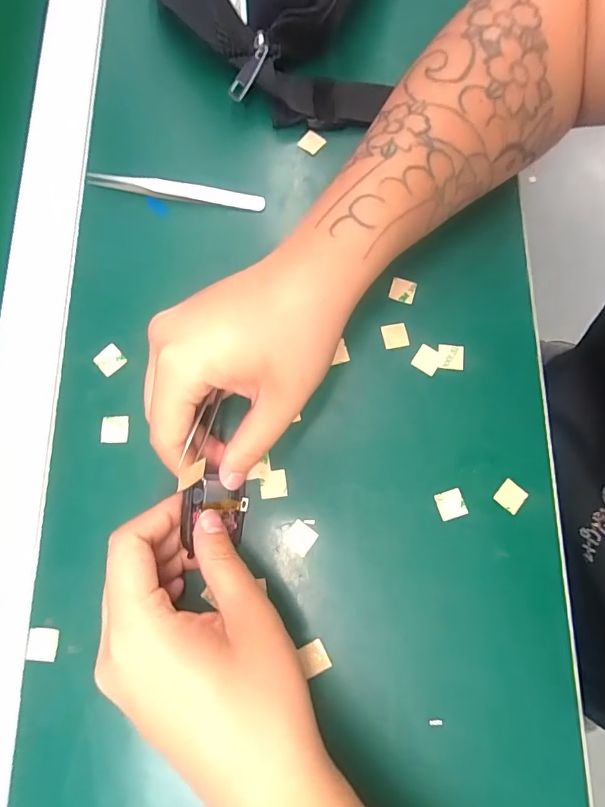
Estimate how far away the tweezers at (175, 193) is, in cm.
30.0
